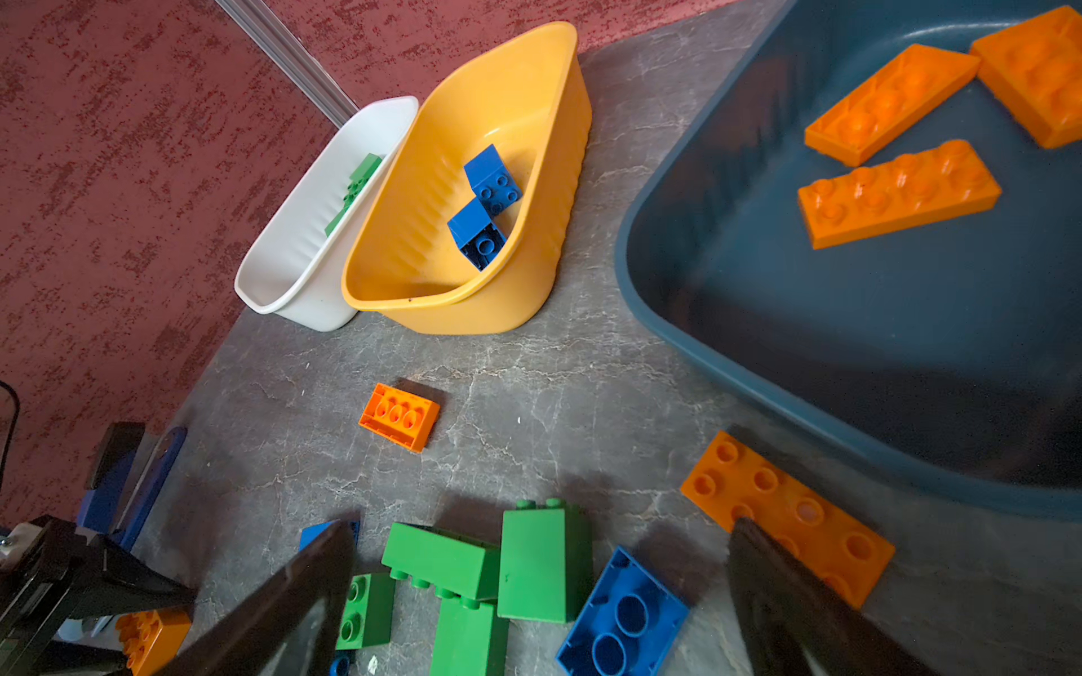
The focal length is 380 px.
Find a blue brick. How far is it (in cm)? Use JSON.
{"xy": [629, 623], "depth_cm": 14.6}
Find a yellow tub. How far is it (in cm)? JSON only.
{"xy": [513, 102], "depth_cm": 36.2}
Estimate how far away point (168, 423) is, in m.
0.52
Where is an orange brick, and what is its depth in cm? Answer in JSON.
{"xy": [926, 74], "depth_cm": 18.9}
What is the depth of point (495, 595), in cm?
17.5
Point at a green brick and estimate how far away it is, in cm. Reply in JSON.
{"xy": [546, 547], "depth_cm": 16.1}
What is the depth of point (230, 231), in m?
0.56
